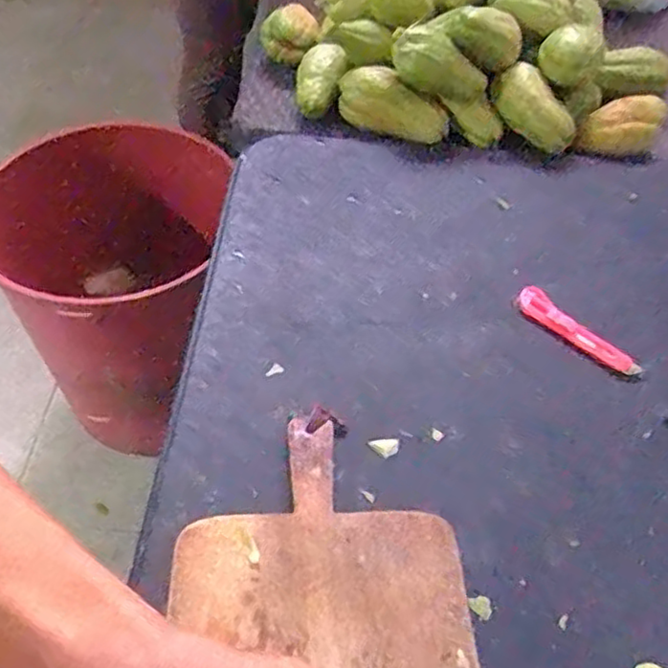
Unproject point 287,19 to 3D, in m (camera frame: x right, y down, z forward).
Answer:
(-0.073, -0.498, 1.090)

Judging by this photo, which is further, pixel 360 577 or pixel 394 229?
pixel 394 229

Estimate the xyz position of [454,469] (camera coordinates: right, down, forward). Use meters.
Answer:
(0.114, 0.129, 0.655)

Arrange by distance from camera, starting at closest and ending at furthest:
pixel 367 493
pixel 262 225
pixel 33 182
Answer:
1. pixel 367 493
2. pixel 262 225
3. pixel 33 182

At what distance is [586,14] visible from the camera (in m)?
1.102

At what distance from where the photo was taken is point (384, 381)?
27.87 inches

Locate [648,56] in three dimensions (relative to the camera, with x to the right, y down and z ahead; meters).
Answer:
(0.479, -0.422, 1.050)

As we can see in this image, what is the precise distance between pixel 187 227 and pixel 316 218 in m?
0.663

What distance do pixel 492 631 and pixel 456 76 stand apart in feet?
2.237

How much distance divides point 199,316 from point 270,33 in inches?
21.61

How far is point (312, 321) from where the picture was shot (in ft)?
2.478

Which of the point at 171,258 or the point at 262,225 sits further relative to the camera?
the point at 171,258

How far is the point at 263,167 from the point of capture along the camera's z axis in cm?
89.1

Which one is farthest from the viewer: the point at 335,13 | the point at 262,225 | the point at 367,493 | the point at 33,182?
the point at 33,182

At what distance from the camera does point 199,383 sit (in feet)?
2.261

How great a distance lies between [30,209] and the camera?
4.950 feet

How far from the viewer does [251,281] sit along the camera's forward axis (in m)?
0.788

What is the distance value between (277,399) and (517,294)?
1.002 ft

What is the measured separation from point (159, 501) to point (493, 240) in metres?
0.494

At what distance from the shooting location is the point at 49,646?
258 millimetres

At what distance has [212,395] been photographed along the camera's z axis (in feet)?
2.245

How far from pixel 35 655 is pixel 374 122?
82.9 centimetres

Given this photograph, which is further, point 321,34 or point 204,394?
point 321,34
